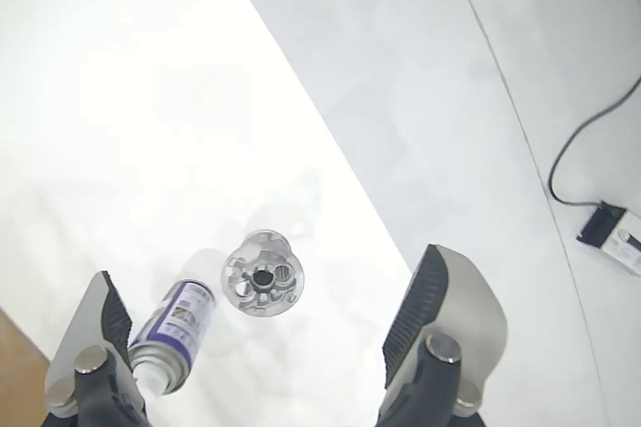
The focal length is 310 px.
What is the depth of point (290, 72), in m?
0.213
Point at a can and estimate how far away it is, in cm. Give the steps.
Location: (175, 324)
Edges: (150, 317), (197, 352)
Apparent span = √((197 − 150)² + (352 − 317)²) = 59 px
True span ≈ 3.9 cm
Depth = focal length × true span / apparent span = 310 × 3.9 / 59 = 20.5 cm
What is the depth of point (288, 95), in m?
0.218
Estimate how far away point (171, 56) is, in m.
0.212
